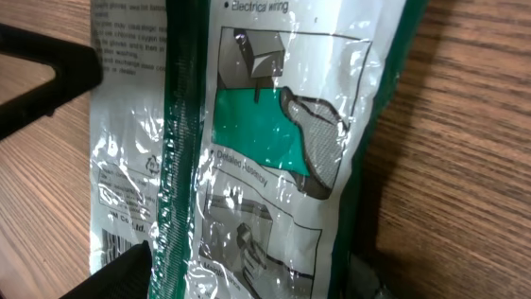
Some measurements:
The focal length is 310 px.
Calculate the gripper-frame translation, excluding approach, that aligns the gripper with the pale green plastic packet located at 288,46.
1) 0.011 m right, 0.062 m up
2) 0.011 m right, 0.062 m down
1) 0.011 m right, 0.062 m up
Could you work out how far sideways the hand needs to shift to line up with the barcode located at 115,245?
1) 0.064 m right
2) 0.064 m left
2) 0.064 m left
Tell me how much farther the gripper must advance to line up with the barcode located at 115,245.
1) 0.026 m
2) 0.043 m
2) 0.043 m
